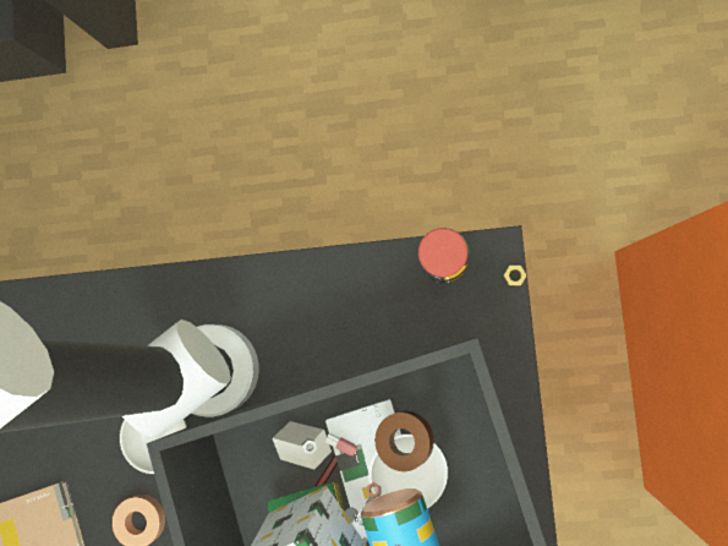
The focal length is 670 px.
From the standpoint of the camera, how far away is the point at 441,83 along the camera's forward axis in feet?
5.54

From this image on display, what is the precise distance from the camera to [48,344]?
559 millimetres

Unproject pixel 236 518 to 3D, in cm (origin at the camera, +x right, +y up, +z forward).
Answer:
(-17.5, -33.8, 93.5)

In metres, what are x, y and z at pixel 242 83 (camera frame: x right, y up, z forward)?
(-0.315, 0.493, 1.758)

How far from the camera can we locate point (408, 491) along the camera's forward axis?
0.77 metres

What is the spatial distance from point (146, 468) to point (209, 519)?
13.9 cm

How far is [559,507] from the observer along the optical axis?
5.170 ft

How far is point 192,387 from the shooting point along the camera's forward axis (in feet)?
2.50

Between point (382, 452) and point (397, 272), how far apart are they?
0.822 feet

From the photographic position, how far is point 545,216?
5.343 ft

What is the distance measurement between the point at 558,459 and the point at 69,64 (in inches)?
63.95

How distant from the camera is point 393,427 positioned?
80.3cm

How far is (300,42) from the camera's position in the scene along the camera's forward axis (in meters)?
1.75

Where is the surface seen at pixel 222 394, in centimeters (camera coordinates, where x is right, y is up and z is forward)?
(-19.2, -16.5, 91.8)

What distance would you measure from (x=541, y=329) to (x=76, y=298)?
1.05m

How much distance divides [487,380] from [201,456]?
15.69 inches

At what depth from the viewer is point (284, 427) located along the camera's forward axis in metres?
0.91
